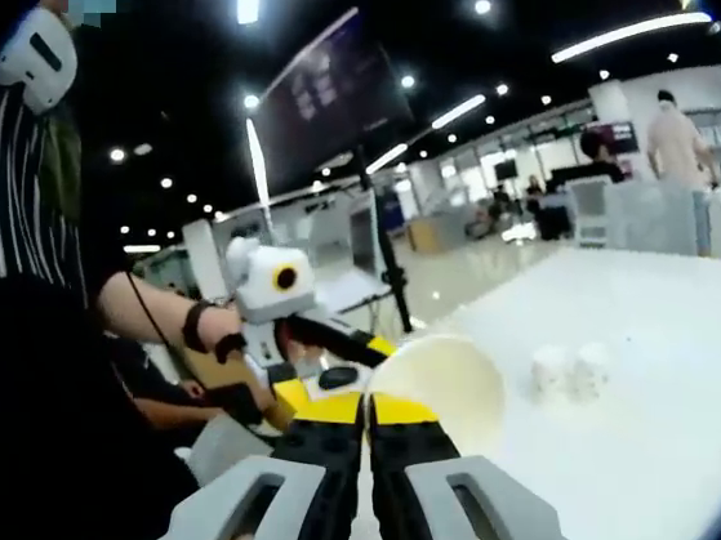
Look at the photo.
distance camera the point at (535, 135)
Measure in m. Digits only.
4.067
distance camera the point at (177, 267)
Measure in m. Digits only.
4.931
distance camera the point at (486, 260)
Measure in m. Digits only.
3.941
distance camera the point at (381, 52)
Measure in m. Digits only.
0.459
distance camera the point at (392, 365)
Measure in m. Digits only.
0.117
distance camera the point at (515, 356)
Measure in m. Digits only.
0.466
